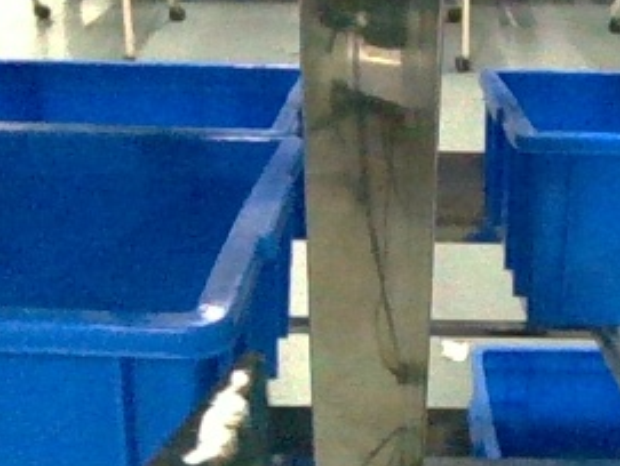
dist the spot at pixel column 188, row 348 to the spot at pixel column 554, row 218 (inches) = 18
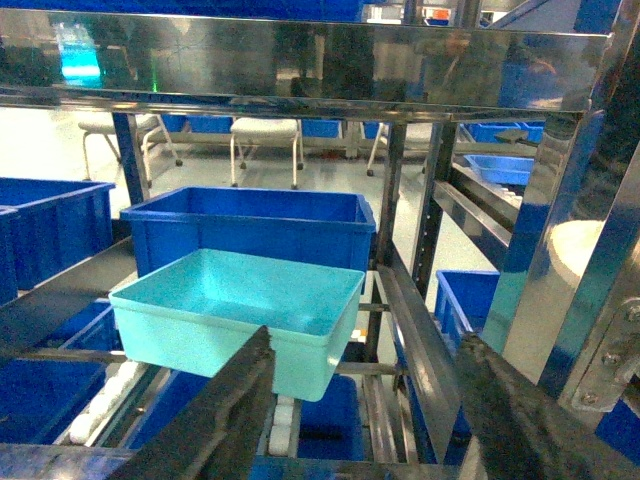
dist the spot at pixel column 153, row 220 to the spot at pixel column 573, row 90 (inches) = 28
